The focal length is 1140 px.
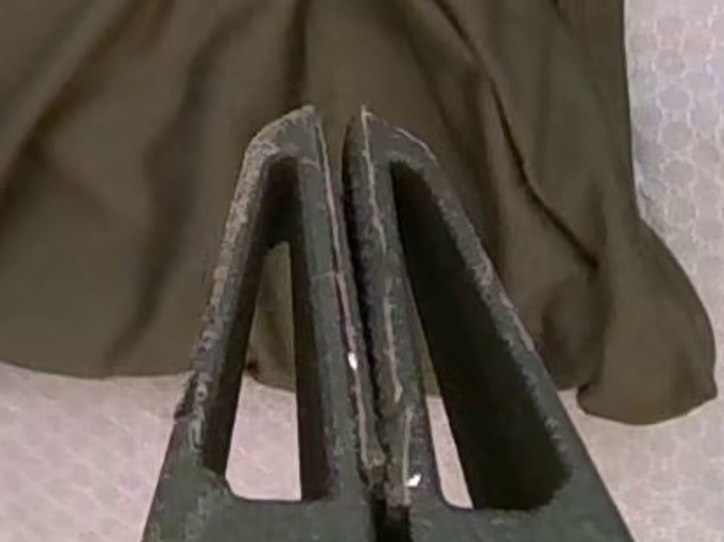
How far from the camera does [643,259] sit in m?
0.23

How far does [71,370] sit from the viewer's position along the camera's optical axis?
0.891 ft

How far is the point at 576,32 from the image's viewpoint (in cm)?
25.7

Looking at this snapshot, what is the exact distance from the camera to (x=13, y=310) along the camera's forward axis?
27.1cm

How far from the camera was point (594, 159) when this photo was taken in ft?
0.78

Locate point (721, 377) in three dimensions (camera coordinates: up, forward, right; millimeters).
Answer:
(-25, 286, 85)

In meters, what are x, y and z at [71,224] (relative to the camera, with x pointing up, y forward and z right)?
(0.011, 0.269, -0.071)

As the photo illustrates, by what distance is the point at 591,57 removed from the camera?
10.20 inches

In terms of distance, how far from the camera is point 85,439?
29.2 centimetres

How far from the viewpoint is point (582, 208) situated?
23.7 cm

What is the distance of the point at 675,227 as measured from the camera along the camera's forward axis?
0.28m

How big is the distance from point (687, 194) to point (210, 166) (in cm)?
11.4

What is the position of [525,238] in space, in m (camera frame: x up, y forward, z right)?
(0.007, 0.241, 0.033)
